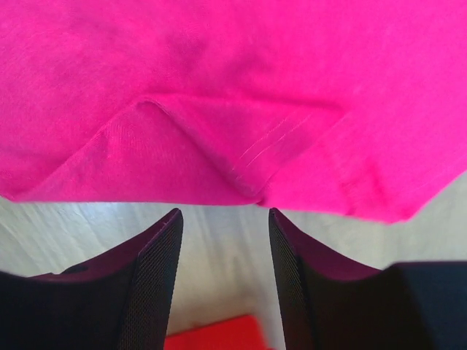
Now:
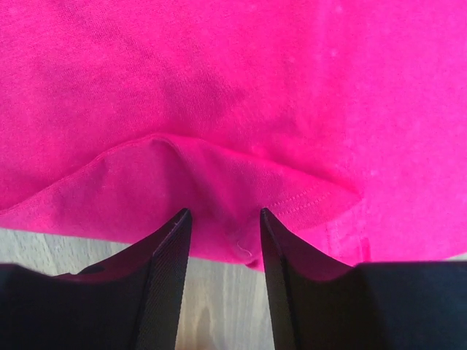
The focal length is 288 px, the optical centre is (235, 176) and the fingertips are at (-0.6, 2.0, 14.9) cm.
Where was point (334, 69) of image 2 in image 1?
[281, 0]
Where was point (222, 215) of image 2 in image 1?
[219, 160]
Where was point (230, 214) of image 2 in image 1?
[225, 157]
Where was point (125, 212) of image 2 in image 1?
[133, 175]
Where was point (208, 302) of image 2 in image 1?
[236, 249]
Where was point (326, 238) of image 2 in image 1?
[328, 164]
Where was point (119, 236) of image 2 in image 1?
[132, 197]
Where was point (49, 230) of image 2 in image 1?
[73, 198]
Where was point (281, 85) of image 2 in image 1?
[236, 26]
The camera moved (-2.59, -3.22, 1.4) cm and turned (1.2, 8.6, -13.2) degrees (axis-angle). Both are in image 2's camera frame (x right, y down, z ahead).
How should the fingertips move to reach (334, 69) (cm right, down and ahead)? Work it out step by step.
Match in image 1: (281, 0)
Lens distortion: small
With the camera's turn undone = (281, 0) rotated by (-1.2, -8.6, 13.2) degrees = (274, 22)
Disparity in x = 274 - 334 = -60 px
Pixels from centre = 274 - 235 = 39 px
Depth = (focal length * move right - pixels from centre * move ahead) / disparity = (288 * (-2.59) - 39 * 1.4) / (-60) = (-745.92 - 54.6) / (-60) = -800.52 / (-60) = 13.3 cm
Right of the camera = (x - centre x) * depth / focal length = (334 - 235) * 13.3 / 288 = 4.6 cm
Down from the camera = (y - centre y) * depth / focal length = (69 - 176) * 13.3 / 288 = -4.9 cm
Offset = (right, down, depth) - fingertips = (4.6, -4.9, 13.3) - (-0.6, 2.0, 14.9) = (5.2, -6.9, -1.6) cm
Between the fingers? no
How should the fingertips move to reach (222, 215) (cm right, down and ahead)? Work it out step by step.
Match in image 1: (219, 160)
Lens distortion: small
With the camera's turn undone = (219, 160) rotated by (-1.2, -8.6, 13.2) degrees = (179, 157)
Disparity in y = 157 - 215 = -58 px
Pixels from centre = 157 - 176 = -19 px
Depth = (focal length * move down - pixels from centre * move ahead) / disparity = (288 * (-3.22) - (-19) * 1.4) / (-58) = (-927.36 - (-26.6)) / (-58) = -900.76 / (-58) = 15.5 cm
Right of the camera = (x - centre x) * depth / focal length = (222 - 235) * 15.5 / 288 = -0.7 cm
Down from the camera = (y - centre y) * depth / focal length = (215 - 176) * 15.5 / 288 = 2.1 cm
Offset = (right, down, depth) - fingertips = (-0.7, 2.1, 15.5) - (-0.6, 2.0, 14.9) = (-0.1, 0.1, 0.6) cm
Between the fingers? yes
